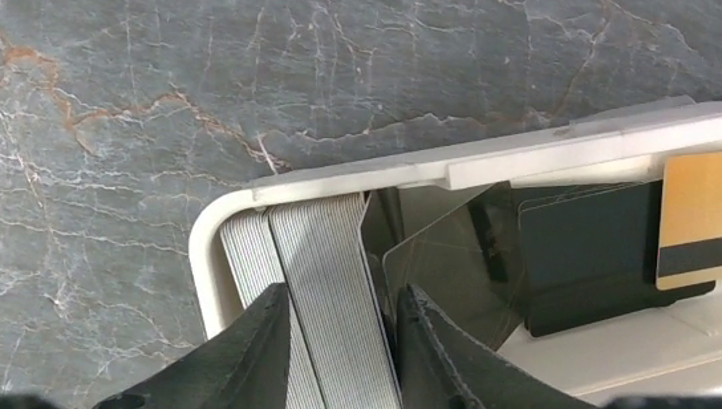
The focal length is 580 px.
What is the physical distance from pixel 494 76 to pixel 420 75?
2.9 cm

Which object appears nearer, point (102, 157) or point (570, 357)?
point (102, 157)

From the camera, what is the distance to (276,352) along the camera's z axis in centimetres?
11.1

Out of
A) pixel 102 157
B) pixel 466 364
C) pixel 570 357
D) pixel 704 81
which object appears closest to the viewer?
pixel 466 364

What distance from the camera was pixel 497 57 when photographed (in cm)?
21.7

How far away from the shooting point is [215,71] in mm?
196

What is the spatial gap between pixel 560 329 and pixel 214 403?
190 mm

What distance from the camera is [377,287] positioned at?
16.5 cm

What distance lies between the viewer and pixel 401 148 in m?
0.215

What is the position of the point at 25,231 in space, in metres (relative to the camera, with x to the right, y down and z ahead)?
(-0.114, 0.009, 0.192)

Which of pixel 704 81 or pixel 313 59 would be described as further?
pixel 704 81

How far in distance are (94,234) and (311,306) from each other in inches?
3.49

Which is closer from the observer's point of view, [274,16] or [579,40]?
[274,16]

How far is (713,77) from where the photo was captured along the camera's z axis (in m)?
0.238

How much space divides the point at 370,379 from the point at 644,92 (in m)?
0.160

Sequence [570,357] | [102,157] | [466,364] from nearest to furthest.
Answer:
[466,364] < [102,157] < [570,357]

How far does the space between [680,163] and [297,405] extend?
17.3 centimetres

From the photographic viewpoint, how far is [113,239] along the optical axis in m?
0.198

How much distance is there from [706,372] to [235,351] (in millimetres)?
176

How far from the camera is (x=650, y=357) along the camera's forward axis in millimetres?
209

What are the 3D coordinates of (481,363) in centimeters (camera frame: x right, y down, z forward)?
(1.9, 2.6, 9.2)

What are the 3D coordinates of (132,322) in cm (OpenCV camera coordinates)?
(-8.3, 4.3, 20.5)

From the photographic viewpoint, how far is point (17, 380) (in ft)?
0.654
